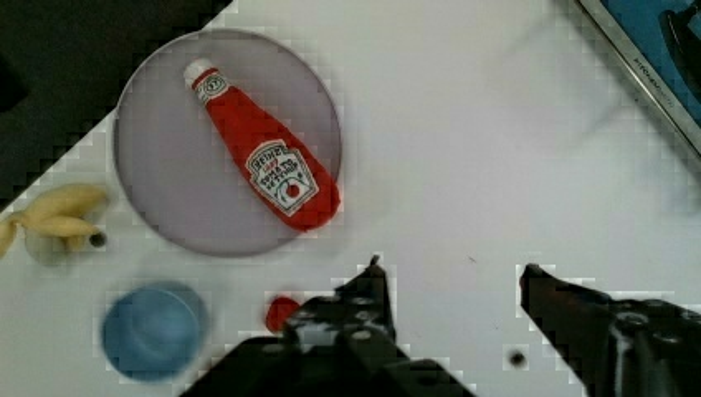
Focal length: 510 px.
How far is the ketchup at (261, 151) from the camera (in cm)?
56.0
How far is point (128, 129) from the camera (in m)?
0.562
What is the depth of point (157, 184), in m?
0.574
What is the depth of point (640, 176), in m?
0.591
